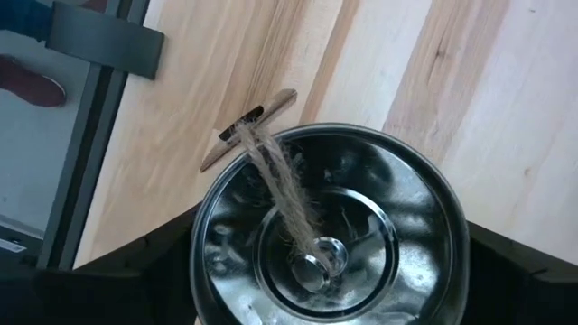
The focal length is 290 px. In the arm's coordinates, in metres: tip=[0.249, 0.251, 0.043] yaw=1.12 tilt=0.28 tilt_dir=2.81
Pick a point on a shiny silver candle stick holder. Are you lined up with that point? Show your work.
Shiny silver candle stick holder: pixel (330, 229)
Where the gripper would land: (318, 214)
Error right in the picture ≈ 0.001 m
Error up in the picture ≈ 0.005 m (measured in the arm's xy plane; from this camera angle, the point appears below the landing spot)
Picture right, in the arm's axes = (cos(yaw), sin(yaw)) = (cos(1.12), sin(1.12)) = (0.436, 0.900)
Picture up, in the arm's axes = (-sin(yaw), cos(yaw)) = (-0.900, 0.436)
Move = error right × picture right + error up × picture up = 0.001 × (0.436, 0.900) + 0.005 × (-0.900, 0.436) = (-0.004, 0.003) m
Goal = tip + move = (0.249, 0.251) + (-0.004, 0.003) = (0.245, 0.254) m
Distance to move = √((-0.004)² + 0.003²) = 0.005 m
Lined up (within 0.02 m)? 0.005 < 0.02, so yes
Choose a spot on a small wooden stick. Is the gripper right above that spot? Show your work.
Small wooden stick: pixel (279, 103)
Where the gripper would land: (318, 214)
Error right in the picture ≈ -0.018 m
Error up in the picture ≈ 0.048 m
Picture right, in the arm's axes = (cos(yaw), sin(yaw)) = (cos(1.12), sin(1.12)) = (0.436, 0.900)
Picture up, in the arm's axes = (-sin(yaw), cos(yaw)) = (-0.900, 0.436)
Move = error right × picture right + error up × picture up = -0.018 × (0.436, 0.900) + 0.048 × (-0.900, 0.436) = (-0.051, 0.005) m
Goal = tip + move = (0.249, 0.251) + (-0.051, 0.005) = (0.198, 0.256) m
Distance to move = √((-0.051)² + 0.005²) = 0.051 m
Lined up (within 0.02 m)? 0.051 ≥ 0.02, so no
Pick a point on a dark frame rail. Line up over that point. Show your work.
Dark frame rail: pixel (88, 144)
Where the gripper would land: (318, 214)
Error right in the picture ≈ -0.128 m
Error up in the picture ≈ 0.025 m
Picture right, in the arm's axes = (cos(yaw), sin(yaw)) = (cos(1.12), sin(1.12)) = (0.436, 0.900)
Picture up, in the arm's axes = (-sin(yaw), cos(yaw)) = (-0.900, 0.436)
Move = error right × picture right + error up × picture up = -0.128 × (0.436, 0.900) + 0.025 × (-0.900, 0.436) = (-0.078, -0.104) m
Goal = tip + move = (0.249, 0.251) + (-0.078, -0.104) = (0.171, 0.147) m
Distance to move = √((-0.078)² + (-0.104)²) = 0.130 m
Lined up before the move (within 0.02 m)? 0.130 ≥ 0.02, so no
